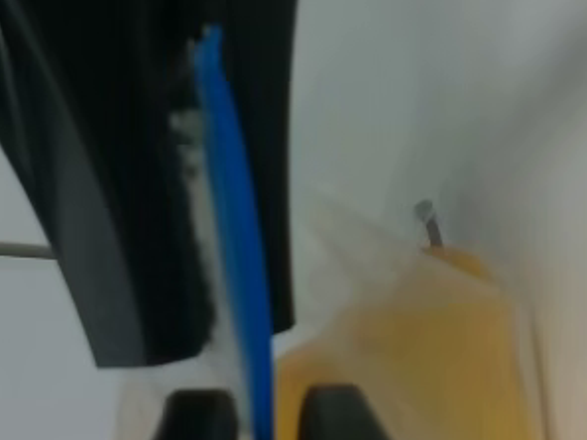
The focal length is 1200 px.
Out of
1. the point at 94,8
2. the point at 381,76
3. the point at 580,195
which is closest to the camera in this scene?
the point at 94,8

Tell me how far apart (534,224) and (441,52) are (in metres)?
0.071

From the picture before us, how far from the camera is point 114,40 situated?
0.118m

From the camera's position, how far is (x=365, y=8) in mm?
395

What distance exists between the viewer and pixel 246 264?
4.78 inches

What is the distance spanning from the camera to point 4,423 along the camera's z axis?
56.1cm

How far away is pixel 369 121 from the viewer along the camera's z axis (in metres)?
0.388

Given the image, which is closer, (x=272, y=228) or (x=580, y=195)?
(x=272, y=228)

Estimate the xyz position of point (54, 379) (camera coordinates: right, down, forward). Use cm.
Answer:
(-11.4, 7.6, 57.3)

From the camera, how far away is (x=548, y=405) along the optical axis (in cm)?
29.4

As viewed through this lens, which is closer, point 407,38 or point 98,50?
point 98,50

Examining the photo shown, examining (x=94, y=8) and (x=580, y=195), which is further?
(x=580, y=195)

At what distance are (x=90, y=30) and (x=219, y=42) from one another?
0.53 inches

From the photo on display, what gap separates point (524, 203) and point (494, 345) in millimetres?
36

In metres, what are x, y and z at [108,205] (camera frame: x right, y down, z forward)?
(-0.019, -0.002, 0.124)

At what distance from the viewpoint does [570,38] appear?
0.955ft

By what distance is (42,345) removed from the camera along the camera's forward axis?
574 mm

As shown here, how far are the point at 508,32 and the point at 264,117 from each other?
0.201 meters

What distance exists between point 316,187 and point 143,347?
297mm

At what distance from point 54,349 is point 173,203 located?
46.5 centimetres

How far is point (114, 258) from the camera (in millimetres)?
128

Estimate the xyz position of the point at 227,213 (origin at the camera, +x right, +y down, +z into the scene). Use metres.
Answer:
(-0.007, -0.001, 0.122)

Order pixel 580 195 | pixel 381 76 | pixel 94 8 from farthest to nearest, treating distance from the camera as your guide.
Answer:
pixel 381 76
pixel 580 195
pixel 94 8
